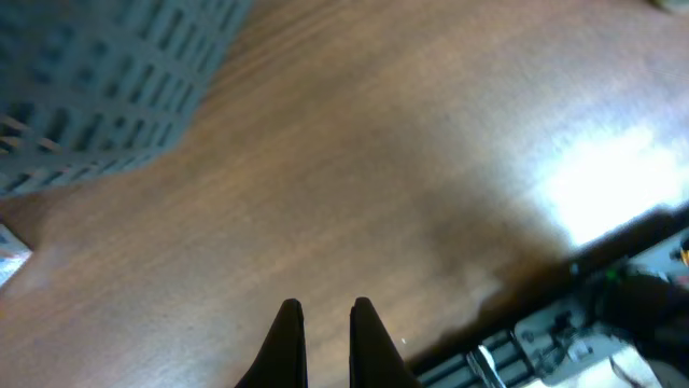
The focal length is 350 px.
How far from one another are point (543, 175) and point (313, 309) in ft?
0.83

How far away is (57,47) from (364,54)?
0.23 meters

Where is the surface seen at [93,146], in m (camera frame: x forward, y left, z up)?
(0.197, 0.143, 0.028)

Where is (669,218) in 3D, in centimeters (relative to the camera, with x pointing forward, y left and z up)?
(32.7, -30.6, -2.2)

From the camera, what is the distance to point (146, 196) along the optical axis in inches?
13.29

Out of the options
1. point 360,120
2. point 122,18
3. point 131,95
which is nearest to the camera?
point 122,18

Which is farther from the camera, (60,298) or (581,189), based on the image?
(60,298)

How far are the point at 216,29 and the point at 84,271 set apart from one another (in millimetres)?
273

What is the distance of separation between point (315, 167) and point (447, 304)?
0.18m

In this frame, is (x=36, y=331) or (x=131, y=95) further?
(x=36, y=331)

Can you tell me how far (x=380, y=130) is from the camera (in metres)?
0.33

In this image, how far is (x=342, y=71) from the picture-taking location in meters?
0.32

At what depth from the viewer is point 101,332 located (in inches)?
13.85

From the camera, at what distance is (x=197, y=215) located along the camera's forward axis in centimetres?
33.8

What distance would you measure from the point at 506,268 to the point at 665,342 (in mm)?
127

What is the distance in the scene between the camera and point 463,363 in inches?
12.82

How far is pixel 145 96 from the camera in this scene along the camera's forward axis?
219 mm

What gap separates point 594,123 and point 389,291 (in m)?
0.25

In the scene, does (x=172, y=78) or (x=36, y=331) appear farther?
(x=36, y=331)

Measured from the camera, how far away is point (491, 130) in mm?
323

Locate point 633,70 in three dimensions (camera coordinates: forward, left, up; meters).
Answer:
(0.314, -0.263, 0.113)

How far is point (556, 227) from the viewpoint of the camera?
0.33 metres

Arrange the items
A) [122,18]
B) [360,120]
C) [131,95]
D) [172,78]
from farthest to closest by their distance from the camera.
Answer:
[360,120], [172,78], [131,95], [122,18]
